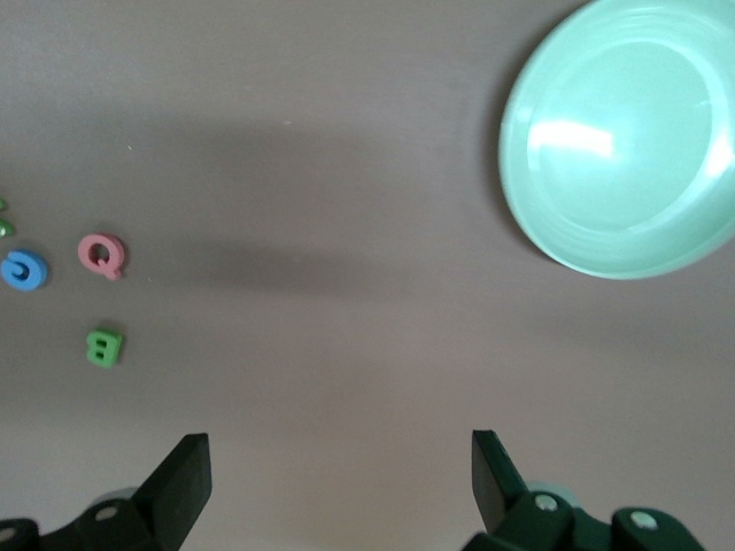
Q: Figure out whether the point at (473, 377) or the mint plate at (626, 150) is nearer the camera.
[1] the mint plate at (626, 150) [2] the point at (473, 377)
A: 1
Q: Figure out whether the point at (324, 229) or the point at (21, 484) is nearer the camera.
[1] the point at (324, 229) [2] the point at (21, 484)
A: 1
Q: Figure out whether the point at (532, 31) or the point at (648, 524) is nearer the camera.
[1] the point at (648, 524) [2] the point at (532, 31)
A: 1
